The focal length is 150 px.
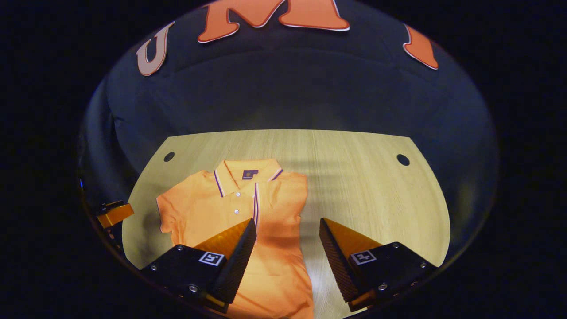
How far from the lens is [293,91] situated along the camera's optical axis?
1.067 feet

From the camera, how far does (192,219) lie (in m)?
0.238

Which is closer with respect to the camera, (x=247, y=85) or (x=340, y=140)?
(x=247, y=85)

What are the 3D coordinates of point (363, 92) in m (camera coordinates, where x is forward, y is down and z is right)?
(0.289, -0.211, 0.210)

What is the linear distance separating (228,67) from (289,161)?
32.4 centimetres

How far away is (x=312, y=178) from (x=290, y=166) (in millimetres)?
65

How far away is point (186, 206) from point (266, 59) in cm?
43.3

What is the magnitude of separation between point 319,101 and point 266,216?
0.344m

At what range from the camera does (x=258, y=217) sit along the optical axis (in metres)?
0.250

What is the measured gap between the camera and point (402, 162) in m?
0.323

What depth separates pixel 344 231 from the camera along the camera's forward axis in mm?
109

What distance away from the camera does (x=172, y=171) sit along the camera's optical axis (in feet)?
1.159

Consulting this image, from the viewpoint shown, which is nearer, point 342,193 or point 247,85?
point 342,193

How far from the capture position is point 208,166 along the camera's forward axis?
1.190 feet

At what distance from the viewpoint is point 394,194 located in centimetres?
25.8

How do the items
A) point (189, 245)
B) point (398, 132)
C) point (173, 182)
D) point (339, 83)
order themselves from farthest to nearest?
point (398, 132), point (173, 182), point (339, 83), point (189, 245)

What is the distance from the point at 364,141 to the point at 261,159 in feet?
1.072

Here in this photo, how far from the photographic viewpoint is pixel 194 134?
1.630 ft

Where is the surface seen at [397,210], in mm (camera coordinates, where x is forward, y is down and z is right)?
(229, 120, 254)

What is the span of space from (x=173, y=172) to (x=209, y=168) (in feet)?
0.477

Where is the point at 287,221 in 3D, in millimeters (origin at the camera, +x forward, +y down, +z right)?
(245, 123, 6)

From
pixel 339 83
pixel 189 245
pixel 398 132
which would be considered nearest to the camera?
pixel 189 245
